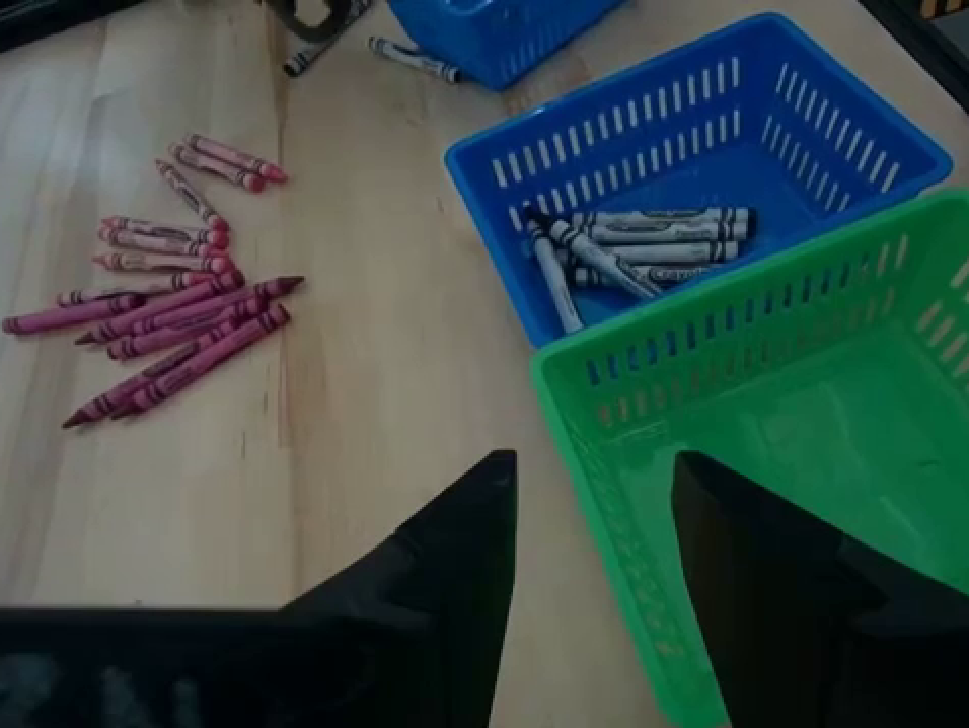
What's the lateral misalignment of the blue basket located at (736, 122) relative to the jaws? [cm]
Right by 7.9 cm

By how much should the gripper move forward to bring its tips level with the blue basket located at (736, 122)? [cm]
22.6 cm

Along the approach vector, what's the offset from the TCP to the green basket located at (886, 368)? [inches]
5.2 in

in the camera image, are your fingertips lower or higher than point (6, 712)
Higher

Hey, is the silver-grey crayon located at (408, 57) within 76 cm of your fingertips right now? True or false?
True

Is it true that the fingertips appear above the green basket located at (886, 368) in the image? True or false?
False

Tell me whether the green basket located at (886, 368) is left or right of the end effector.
Right

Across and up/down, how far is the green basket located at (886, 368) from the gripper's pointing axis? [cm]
Right by 11.7 cm / down by 2.6 cm

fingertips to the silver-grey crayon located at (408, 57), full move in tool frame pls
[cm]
Left by 9.2 cm / up by 9.9 cm / forward by 34.0 cm

